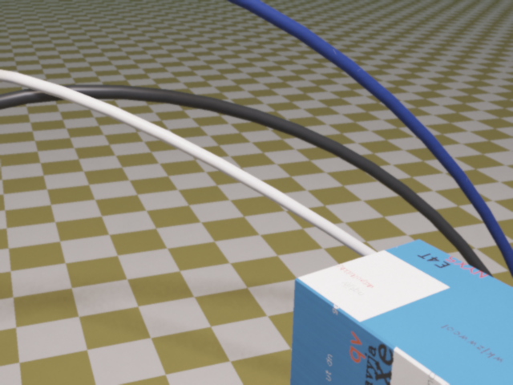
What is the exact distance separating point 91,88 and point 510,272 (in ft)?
0.877

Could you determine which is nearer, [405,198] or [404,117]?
[404,117]

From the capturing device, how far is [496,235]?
405mm

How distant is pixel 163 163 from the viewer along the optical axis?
36.79 inches

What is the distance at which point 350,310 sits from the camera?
23.1cm

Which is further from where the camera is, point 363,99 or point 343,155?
point 363,99

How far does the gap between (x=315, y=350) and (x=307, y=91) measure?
111.0 centimetres

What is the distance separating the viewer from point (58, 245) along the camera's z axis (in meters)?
0.702

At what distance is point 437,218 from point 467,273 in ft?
0.635

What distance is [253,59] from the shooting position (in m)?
1.597

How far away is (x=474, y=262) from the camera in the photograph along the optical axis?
0.451m

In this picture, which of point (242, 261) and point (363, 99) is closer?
point (242, 261)

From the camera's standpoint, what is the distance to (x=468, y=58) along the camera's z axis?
165.4 centimetres

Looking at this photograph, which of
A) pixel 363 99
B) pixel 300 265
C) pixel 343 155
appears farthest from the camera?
pixel 363 99

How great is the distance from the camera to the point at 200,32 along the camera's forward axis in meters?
1.939

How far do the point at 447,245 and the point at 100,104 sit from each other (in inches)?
18.51

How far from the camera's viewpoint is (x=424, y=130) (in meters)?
0.370

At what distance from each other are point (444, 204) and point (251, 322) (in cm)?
34.4

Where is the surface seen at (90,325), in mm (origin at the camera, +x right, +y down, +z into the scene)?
(-136, 109, 568)

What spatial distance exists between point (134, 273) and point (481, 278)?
0.445 metres

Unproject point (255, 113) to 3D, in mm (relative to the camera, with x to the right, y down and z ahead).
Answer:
(-1, -46, 404)

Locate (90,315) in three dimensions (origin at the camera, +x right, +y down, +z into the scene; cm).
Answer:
(-14.0, 10.4, 58.2)

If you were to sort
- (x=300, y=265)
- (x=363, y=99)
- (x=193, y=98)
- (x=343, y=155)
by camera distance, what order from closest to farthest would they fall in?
(x=193, y=98), (x=343, y=155), (x=300, y=265), (x=363, y=99)
